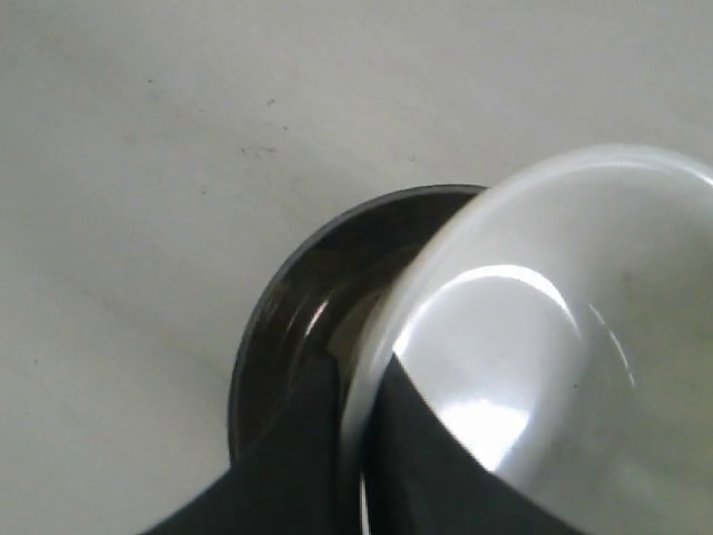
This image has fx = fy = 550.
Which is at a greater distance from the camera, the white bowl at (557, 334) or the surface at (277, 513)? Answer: The white bowl at (557, 334) is farther.
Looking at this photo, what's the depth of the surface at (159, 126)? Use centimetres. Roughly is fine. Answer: Depth: 28 cm.
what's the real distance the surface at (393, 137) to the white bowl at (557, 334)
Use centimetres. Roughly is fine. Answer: It comes to 15 cm.
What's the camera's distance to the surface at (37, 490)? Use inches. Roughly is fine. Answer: It's about 9 in away.
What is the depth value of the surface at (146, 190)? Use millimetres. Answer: Roughly 273 mm from the viewpoint.
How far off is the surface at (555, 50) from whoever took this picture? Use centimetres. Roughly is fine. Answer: The depth is 29 cm.
